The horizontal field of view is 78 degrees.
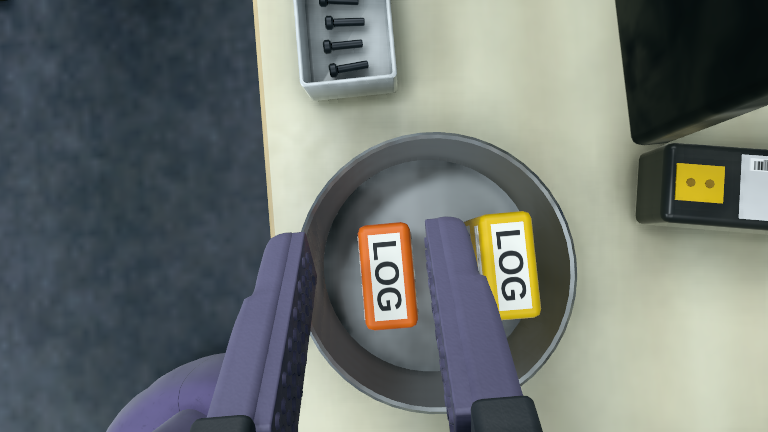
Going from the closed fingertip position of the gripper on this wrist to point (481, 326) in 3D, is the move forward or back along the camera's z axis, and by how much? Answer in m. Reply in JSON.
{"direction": "back", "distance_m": 0.037}

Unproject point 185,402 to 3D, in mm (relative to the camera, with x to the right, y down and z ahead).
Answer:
(-332, 312, 796)

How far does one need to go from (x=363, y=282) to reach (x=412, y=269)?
1.9cm

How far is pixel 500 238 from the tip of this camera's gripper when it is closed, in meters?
0.066

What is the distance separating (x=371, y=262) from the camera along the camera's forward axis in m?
0.178

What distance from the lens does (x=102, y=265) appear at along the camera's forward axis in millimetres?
1019

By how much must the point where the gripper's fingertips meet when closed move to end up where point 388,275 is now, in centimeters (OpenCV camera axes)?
(0.6, 1.3, 4.8)

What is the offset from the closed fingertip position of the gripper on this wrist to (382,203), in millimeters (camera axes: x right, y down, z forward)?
(3, -15, 110)

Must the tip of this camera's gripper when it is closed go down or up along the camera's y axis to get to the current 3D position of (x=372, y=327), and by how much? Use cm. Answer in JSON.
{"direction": "down", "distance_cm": 3.3}

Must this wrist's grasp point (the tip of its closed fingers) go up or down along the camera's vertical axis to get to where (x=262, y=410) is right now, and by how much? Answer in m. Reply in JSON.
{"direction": "down", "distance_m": 0.026}

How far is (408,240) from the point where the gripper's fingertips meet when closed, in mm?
51

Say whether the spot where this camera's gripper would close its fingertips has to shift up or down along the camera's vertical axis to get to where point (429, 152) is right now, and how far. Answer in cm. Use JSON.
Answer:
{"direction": "up", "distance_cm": 3.8}

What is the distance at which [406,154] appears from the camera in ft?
0.717

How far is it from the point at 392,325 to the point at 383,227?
37 millimetres

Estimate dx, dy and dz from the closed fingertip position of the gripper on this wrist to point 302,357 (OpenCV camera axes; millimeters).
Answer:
(-14, 23, -22)

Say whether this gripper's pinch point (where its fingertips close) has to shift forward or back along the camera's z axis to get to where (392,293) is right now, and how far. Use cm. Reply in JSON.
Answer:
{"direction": "forward", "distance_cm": 4.7}

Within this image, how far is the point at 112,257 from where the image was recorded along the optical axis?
3.342 ft

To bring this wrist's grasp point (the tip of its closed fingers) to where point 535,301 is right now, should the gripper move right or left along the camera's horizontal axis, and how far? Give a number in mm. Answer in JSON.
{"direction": "right", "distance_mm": 60}

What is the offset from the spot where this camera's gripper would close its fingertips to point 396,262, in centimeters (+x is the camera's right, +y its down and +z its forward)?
(0.9, 0.9, 4.8)

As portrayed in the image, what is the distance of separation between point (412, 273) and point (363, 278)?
19 millimetres
